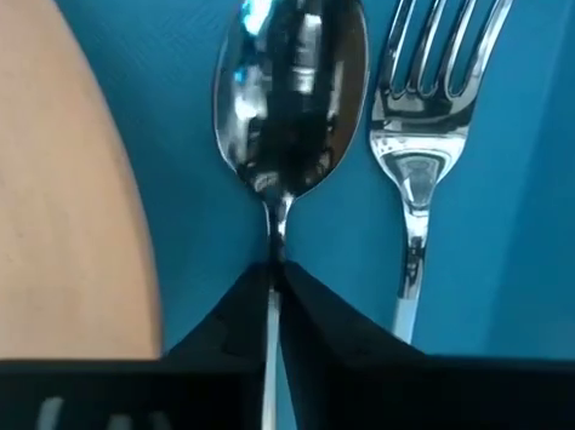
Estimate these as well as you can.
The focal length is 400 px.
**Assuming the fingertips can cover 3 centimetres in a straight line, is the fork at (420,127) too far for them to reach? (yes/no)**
yes

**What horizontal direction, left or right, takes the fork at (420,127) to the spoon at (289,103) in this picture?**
left

